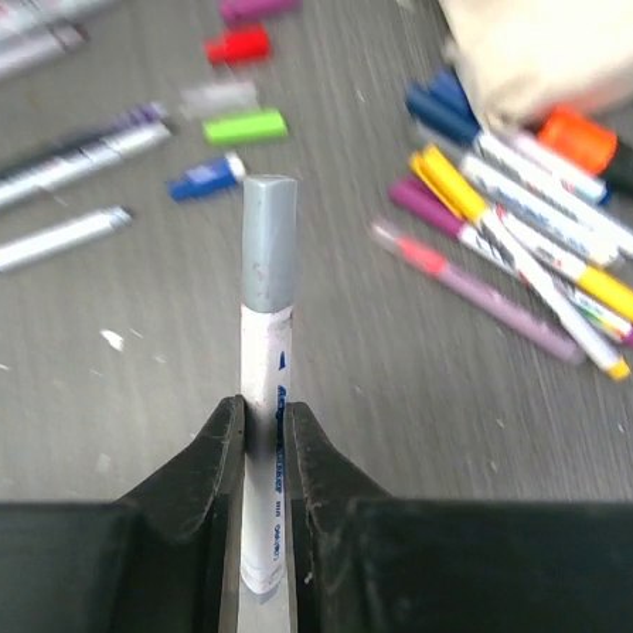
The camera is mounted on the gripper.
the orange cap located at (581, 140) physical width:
0.020 m
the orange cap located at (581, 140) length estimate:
0.035 m
